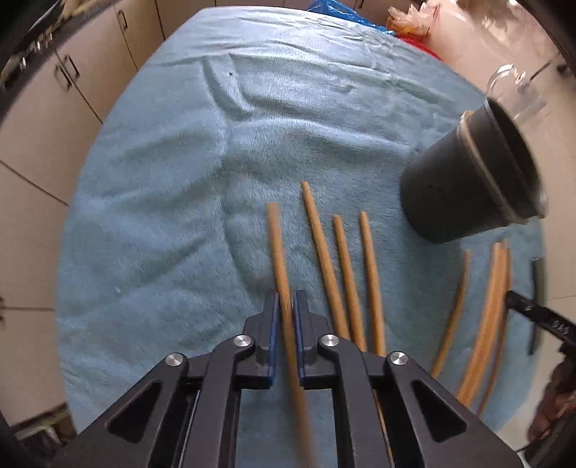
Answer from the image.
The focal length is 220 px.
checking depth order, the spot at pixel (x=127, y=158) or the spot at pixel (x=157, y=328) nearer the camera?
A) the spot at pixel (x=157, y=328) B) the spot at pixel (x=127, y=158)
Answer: A) the spot at pixel (x=157, y=328)
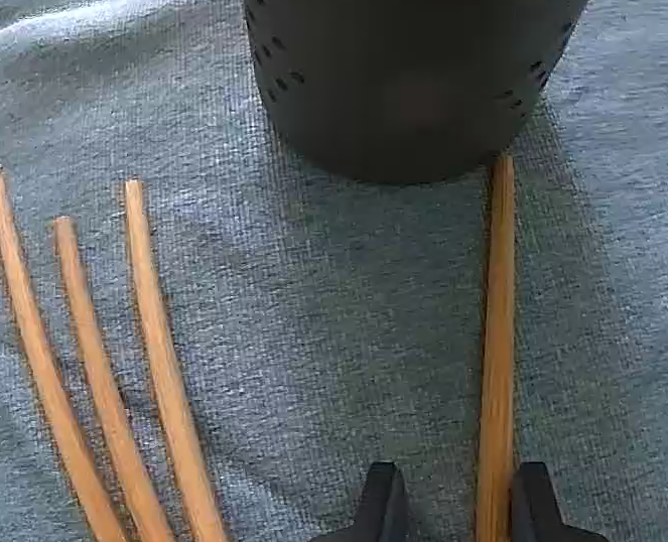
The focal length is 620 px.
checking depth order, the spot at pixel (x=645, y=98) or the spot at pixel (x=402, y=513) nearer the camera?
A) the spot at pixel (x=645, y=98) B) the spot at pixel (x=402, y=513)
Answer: B) the spot at pixel (x=402, y=513)
